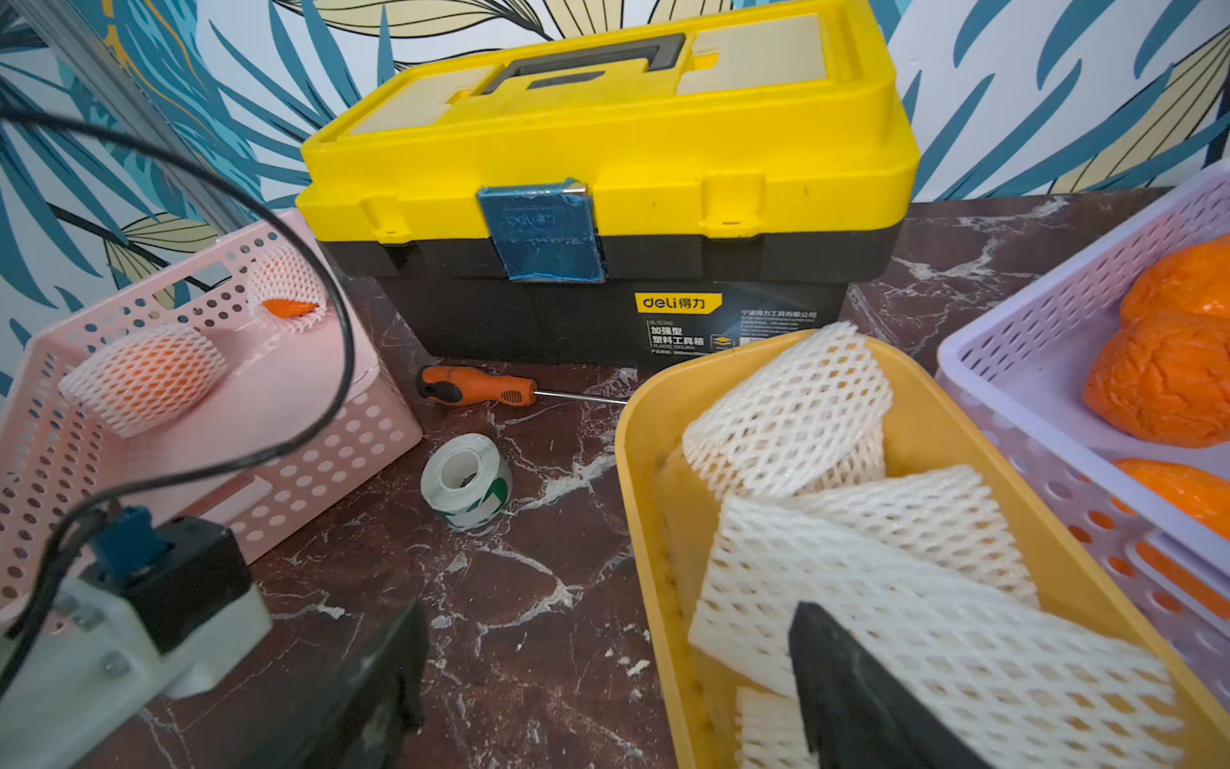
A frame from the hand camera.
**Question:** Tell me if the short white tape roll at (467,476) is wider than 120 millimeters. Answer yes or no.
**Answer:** No.

